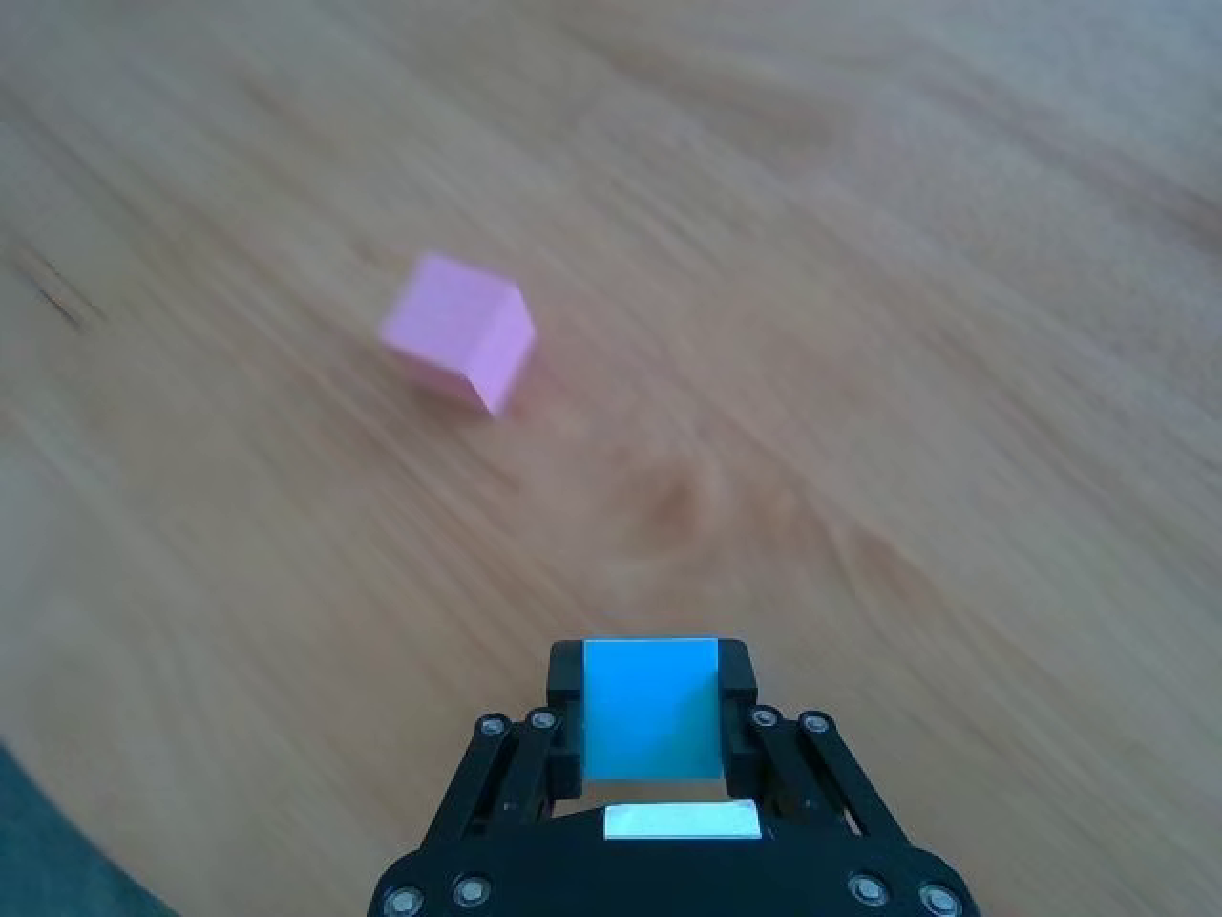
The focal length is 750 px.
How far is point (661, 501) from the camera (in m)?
0.22
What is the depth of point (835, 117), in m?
0.25
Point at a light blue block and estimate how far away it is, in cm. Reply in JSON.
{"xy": [652, 688], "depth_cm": 16.2}
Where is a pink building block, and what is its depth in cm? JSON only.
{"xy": [461, 325], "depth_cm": 20.7}
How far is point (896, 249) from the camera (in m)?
0.24
